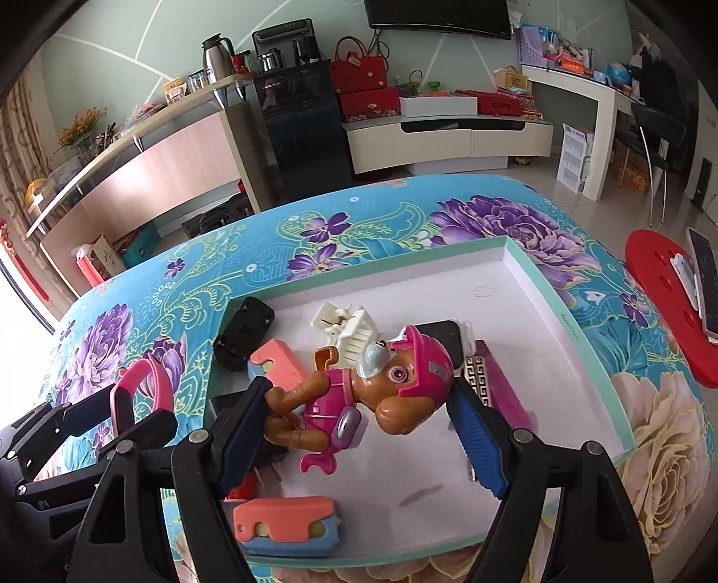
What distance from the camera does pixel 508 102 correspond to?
1084mm

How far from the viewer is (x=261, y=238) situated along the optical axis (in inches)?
14.08

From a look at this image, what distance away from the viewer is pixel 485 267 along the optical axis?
0.26 metres

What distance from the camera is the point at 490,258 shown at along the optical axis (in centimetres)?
25.6

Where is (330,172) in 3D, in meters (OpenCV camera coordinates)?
(-0.127, -0.632, 1.166)

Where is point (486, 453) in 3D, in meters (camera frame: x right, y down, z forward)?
(0.039, 0.044, 0.069)

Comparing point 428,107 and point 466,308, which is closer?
point 466,308

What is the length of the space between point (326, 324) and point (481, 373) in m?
0.11

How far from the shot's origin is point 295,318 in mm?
257

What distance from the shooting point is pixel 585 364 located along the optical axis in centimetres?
15.3

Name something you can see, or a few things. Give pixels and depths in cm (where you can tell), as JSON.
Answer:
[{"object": "magenta box", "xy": [502, 390], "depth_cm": 16.2}, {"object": "brown toy dog", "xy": [372, 395], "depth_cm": 9.9}, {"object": "white clip", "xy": [345, 332], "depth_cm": 18.3}, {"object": "watch", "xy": [134, 383], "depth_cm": 13.0}, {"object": "black toy car", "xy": [244, 334], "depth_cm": 22.6}, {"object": "red stool", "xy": [660, 305]}]

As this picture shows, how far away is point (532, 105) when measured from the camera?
1.13 m

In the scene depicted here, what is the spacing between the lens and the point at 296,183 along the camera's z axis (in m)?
1.17

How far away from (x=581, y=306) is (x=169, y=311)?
1.553ft

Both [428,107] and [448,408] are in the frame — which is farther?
[428,107]

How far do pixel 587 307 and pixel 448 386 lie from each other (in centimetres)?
21.1

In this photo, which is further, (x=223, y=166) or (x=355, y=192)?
(x=223, y=166)

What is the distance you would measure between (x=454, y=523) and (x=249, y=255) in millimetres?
358
